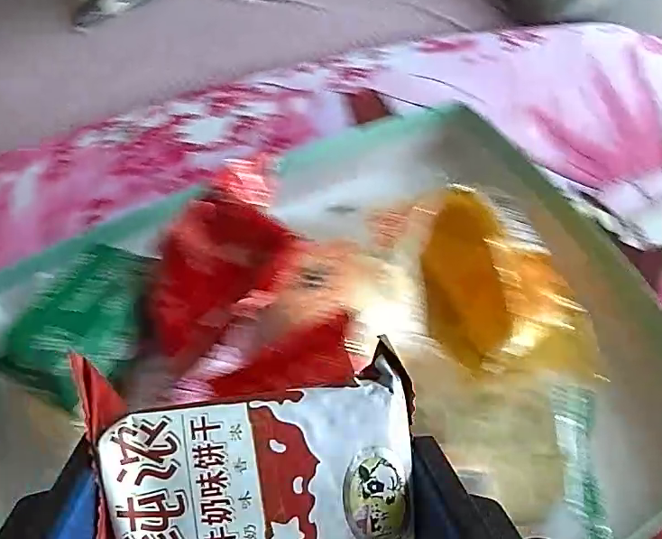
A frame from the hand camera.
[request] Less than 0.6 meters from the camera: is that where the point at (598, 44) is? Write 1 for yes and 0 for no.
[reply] 1
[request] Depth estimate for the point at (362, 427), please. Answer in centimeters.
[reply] 10.6 centimeters
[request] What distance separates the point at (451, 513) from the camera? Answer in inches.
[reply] 3.4 inches
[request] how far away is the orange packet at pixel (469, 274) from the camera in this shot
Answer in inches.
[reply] 8.6 inches
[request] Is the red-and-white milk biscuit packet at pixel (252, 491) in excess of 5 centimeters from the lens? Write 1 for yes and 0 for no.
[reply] 1
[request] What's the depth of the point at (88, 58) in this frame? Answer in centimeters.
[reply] 43.9 centimeters
